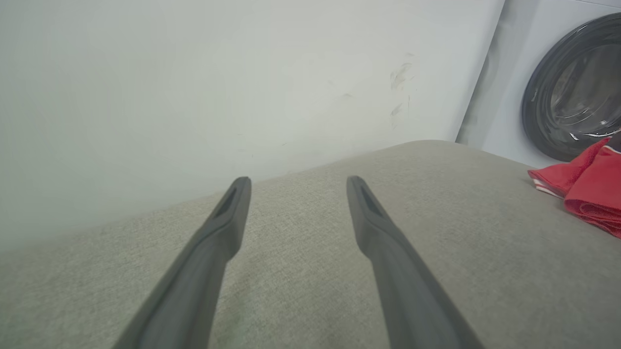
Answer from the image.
**Question:** For the white washing machine seen at (577, 89) and the pale wall seen at (190, 84), whose distance to the camera is larger?
**Answer:** The white washing machine is deeper.

**Question:** Is the camera closer to the point at (117, 84) than to the point at (558, 290)?
**Answer:** Nope

**Question:** What depth does the camera see the point at (452, 95) at (cm)?
**Answer:** Looks like 83.1cm.

**Question:** Give me the depth of the point at (254, 292). (Unit: cm)
**Answer:** Looks like 15.5cm.

**Question:** the point at (378, 239) vs the point at (138, 73), which is further away
**Answer:** The point at (138, 73) is further away.

**Question:** What's the range from the camera to the point at (412, 159) (cm)?
**Answer:** 39.0cm from the camera.

